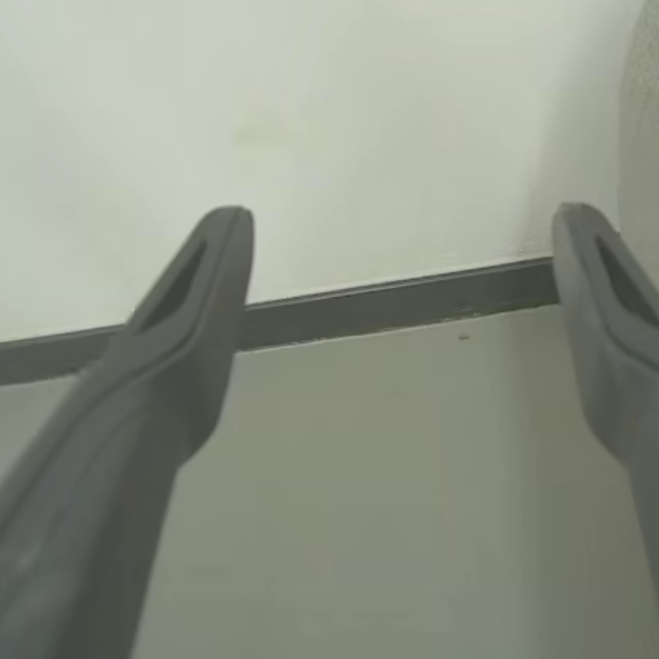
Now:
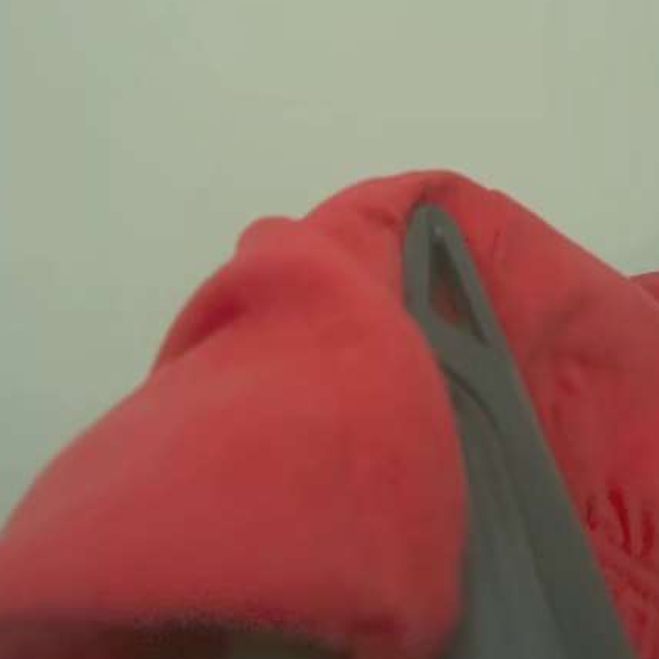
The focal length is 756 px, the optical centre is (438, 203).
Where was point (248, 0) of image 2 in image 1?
out of view
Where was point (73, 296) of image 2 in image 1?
out of view
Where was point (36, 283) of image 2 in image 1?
out of view
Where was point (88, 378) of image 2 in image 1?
out of view
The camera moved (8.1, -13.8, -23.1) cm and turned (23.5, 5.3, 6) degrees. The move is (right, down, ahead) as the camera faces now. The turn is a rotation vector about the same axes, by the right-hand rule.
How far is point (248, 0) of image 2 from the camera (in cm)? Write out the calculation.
Same point in image 1: out of view, so can't triangulate
Depth ≈ 57.1 cm
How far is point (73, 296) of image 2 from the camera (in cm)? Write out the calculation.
Same point in image 1: out of view, so can't triangulate
Depth ≈ 62.2 cm
